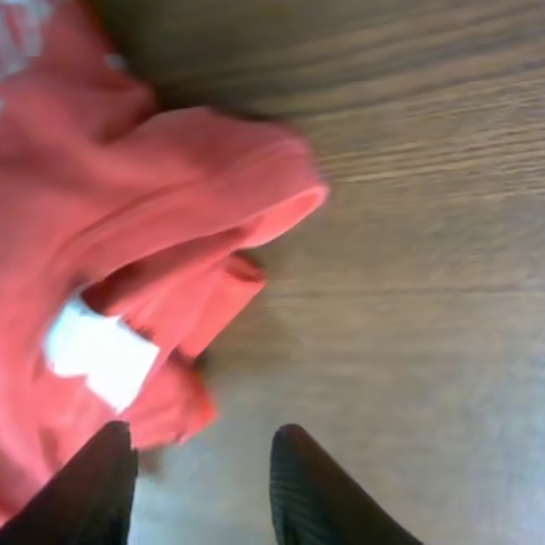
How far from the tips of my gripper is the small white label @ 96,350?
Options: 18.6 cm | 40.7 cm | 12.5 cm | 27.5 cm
12.5 cm
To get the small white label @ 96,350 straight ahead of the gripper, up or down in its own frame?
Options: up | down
down
